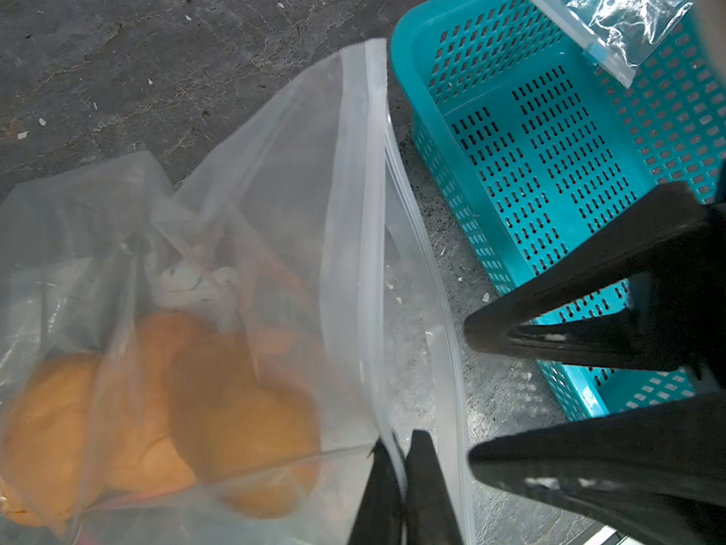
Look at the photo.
(1) If I'm looking through this camera, how far away is pixel 504,99? A rough figure will do.
Solution: Roughly 34 cm from the viewpoint.
(2) Find the depth of pixel 150,2. A rough figure will do.
Solution: 31 cm.
(3) From this vantage point, how far off is pixel 352,508? A rough figure will do.
Solution: Estimated at 29 cm.
